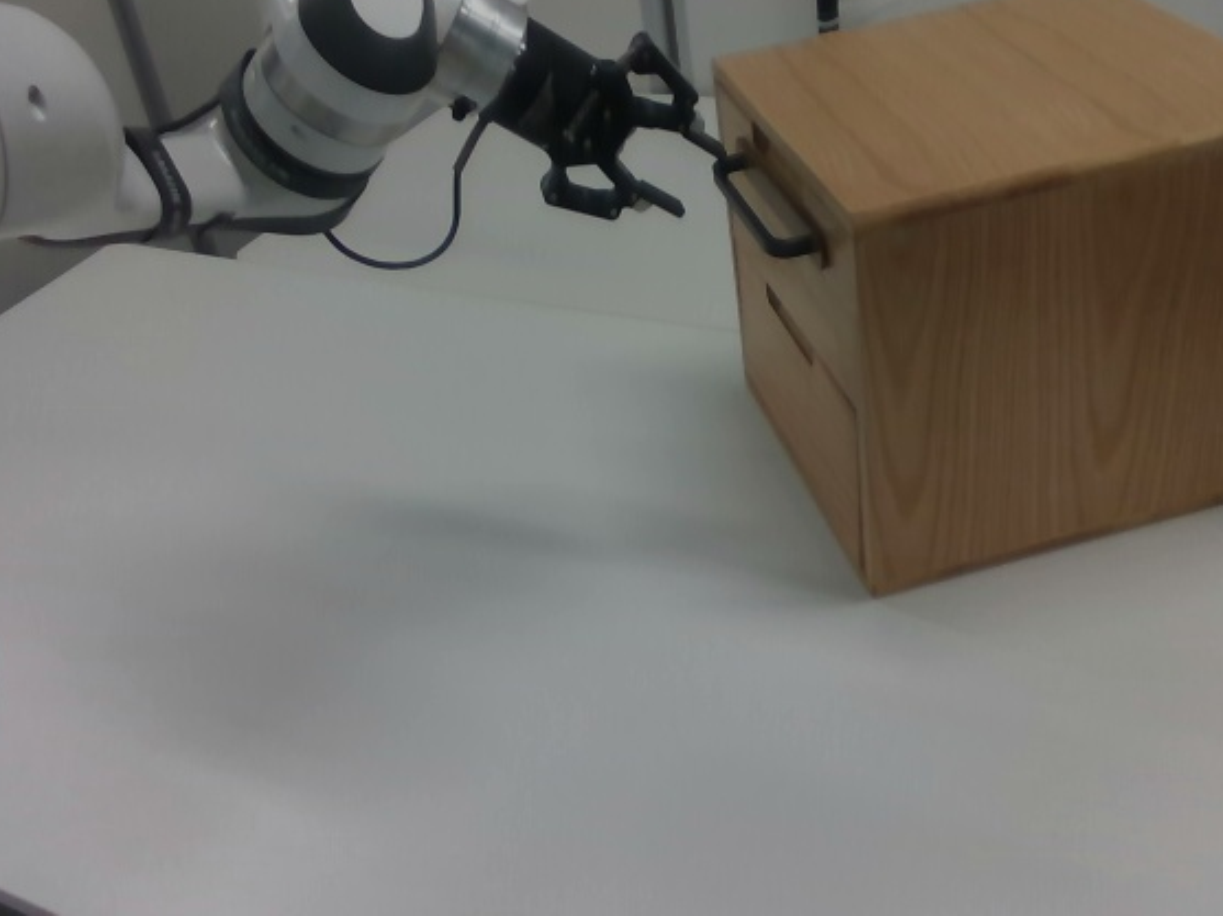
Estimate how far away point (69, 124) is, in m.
0.610
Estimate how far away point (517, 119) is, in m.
0.909
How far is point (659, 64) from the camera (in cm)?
92.8
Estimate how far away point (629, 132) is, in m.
0.954
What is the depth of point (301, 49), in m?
0.766
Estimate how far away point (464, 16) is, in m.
0.860
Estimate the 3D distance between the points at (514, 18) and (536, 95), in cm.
5.2
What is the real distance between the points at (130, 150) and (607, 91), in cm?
32.5
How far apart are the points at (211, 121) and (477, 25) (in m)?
0.179
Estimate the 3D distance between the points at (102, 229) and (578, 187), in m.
0.368
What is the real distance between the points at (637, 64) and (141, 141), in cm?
33.9
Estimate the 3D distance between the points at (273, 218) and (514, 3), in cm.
21.5
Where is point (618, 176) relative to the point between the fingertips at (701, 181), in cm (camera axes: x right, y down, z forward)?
-6.2, 0.2, -3.3
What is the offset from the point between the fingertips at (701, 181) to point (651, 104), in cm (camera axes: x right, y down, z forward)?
-3.8, -4.9, -4.1
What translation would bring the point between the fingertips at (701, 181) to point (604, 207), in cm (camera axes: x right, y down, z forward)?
-7.2, 2.2, -1.7
